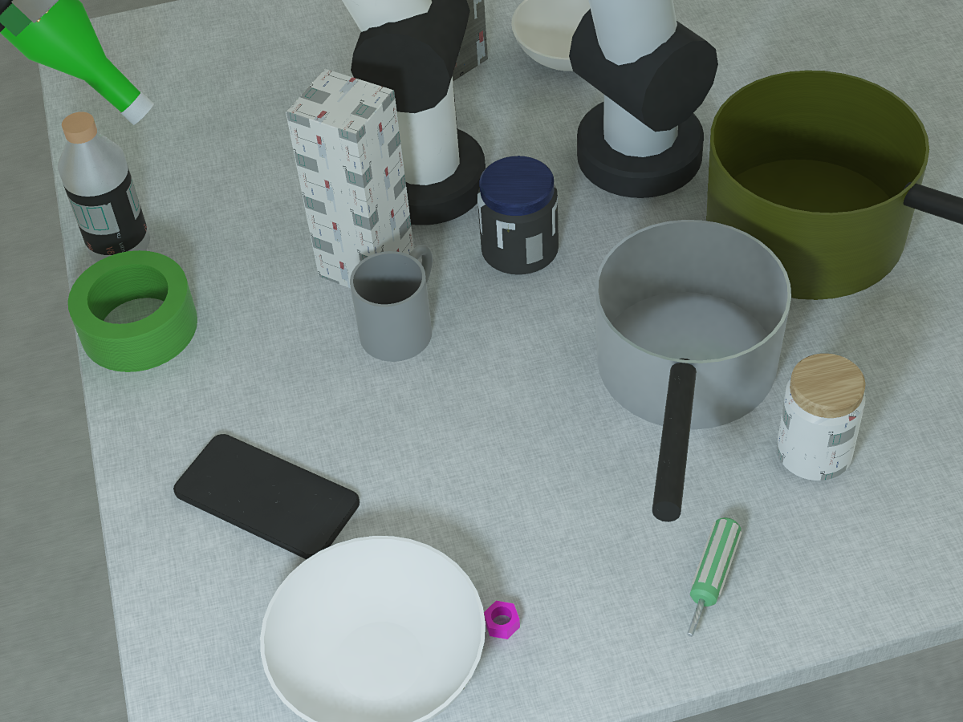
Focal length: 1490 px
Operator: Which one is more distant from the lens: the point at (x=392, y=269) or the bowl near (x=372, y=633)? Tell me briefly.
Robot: The point at (x=392, y=269), it's more distant.
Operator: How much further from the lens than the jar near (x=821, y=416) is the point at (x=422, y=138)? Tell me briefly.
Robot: 0.8ft behind.
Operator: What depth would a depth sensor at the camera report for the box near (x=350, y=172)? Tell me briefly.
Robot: 4.3ft or so.
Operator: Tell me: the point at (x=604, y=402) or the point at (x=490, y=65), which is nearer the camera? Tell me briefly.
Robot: The point at (x=604, y=402) is closer to the camera.
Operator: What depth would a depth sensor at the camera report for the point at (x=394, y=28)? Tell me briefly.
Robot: Roughly 4.4ft from the viewpoint.
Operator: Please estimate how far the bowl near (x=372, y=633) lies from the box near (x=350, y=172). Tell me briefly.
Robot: It's about 1.3ft.
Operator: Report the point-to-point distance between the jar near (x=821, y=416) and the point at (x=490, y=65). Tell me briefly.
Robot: Estimated: 2.1ft.
